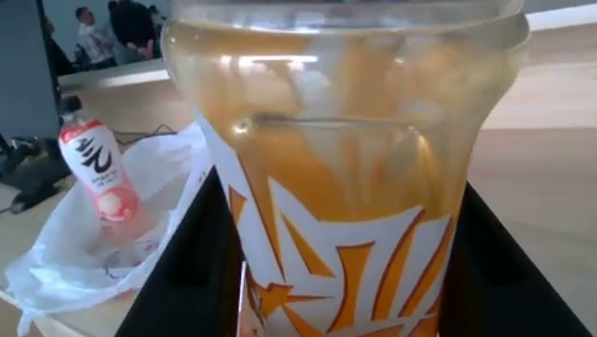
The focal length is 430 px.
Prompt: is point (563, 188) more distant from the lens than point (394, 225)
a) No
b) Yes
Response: b

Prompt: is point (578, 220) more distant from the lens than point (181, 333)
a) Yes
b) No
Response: a

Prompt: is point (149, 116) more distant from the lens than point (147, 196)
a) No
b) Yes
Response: b

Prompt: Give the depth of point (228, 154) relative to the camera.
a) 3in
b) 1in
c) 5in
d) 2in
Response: a

